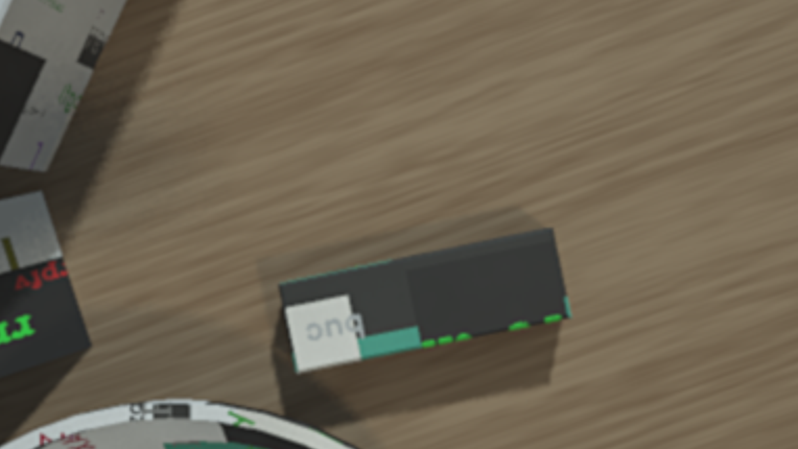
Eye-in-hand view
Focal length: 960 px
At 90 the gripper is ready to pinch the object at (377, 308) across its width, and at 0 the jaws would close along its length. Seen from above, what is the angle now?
13°
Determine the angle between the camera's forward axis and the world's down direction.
2°
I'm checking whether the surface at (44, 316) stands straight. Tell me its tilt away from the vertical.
51°
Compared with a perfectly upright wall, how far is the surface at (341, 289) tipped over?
90°
